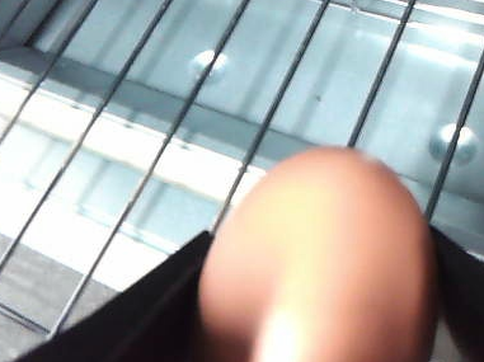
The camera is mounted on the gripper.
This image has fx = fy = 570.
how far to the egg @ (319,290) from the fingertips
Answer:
around 4.0 cm
